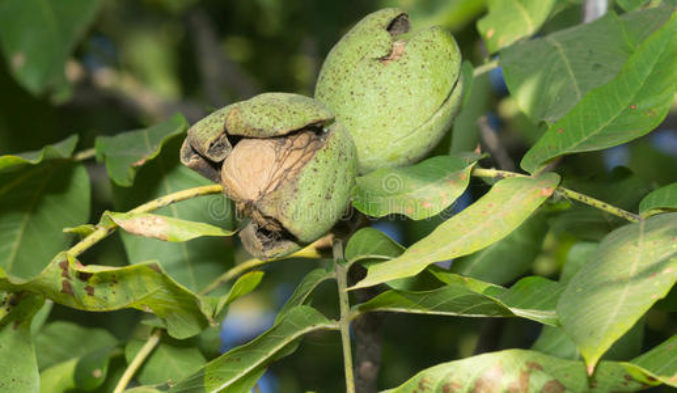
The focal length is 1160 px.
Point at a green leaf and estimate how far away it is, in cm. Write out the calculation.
Pixel: (470, 228)
Edge pixels: (355, 286), (557, 178)
Size in pixels = √((557 - 355)² + (286 - 178)²) = 229 px
Physical size ≈ 5.9 cm
Distance = focal length × physical size / size in pixels = 1160 × 5.9 / 229 = 29.9 cm
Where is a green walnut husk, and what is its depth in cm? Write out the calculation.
Pixel: (276, 168)
Edge pixels: (215, 112), (334, 223)
Size in pixels = √((334 - 215)² + (223 - 112)²) = 163 px
Physical size ≈ 4.6 cm
Distance = focal length × physical size / size in pixels = 1160 × 4.6 / 163 = 32.7 cm
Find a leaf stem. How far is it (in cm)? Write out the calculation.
Pixel: (563, 193)
Edge pixels: (473, 168), (640, 219)
Size in pixels = √((640 - 473)² + (219 - 168)²) = 175 px
Physical size ≈ 5.0 cm
Distance = focal length × physical size / size in pixels = 1160 × 5.0 / 175 = 33.1 cm
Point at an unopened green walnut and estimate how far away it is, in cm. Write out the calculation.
Pixel: (392, 88)
Edge pixels: (390, 8), (394, 165)
Size in pixels = √((394 - 390)² + (165 - 8)²) = 157 px
Physical size ≈ 4.7 cm
Distance = focal length × physical size / size in pixels = 1160 × 4.7 / 157 = 34.7 cm
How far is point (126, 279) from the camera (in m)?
0.31
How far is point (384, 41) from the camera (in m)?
0.35
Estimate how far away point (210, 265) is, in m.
0.39
